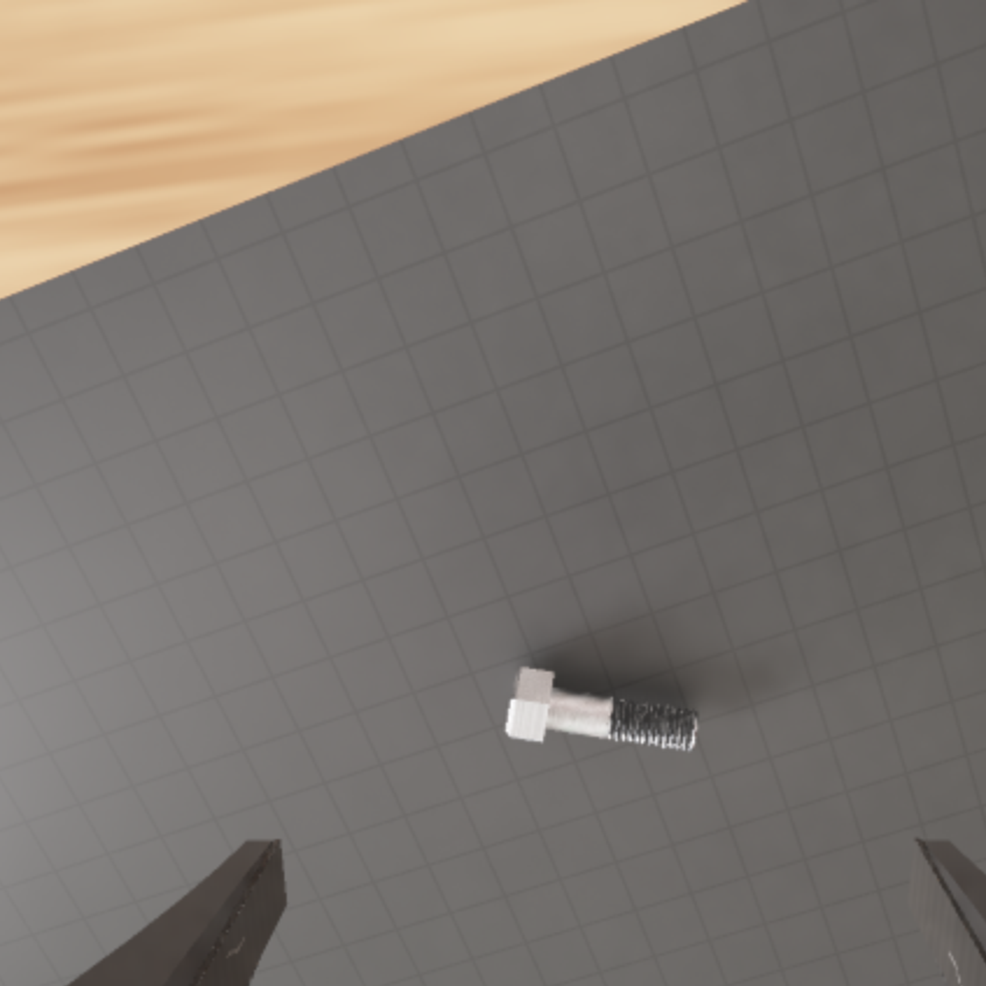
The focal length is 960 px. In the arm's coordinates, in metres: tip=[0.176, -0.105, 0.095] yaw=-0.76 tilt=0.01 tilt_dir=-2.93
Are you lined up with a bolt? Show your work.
Bolt: at (593, 714)
Where the gripper would land: (599, 662)
Error right in the image ~ -0.001 m
Error up in the image ~ -0.006 m
Image right, in the arm's axes = (cos(yaw), sin(yaw)) = (cos(-0.76), sin(-0.76)) = (0.725, -0.689)
Image up, in the arm's axes = (-sin(yaw), cos(yaw)) = (0.689, 0.725)
Move = error right * image right + error up * image up = -0.001 * (0.725, -0.689) + (-0.006) * (0.689, 0.725) = (-0.005, -0.004) m
New position = tip + move = (0.176, -0.105) + (-0.005, -0.004) = (0.171, -0.109) m
Distance to move = sqrt((-0.005)**2 + (-0.004)**2) = 0.006 m
Lined up (within 0.02 m)? 0.006 < 0.02, so yes
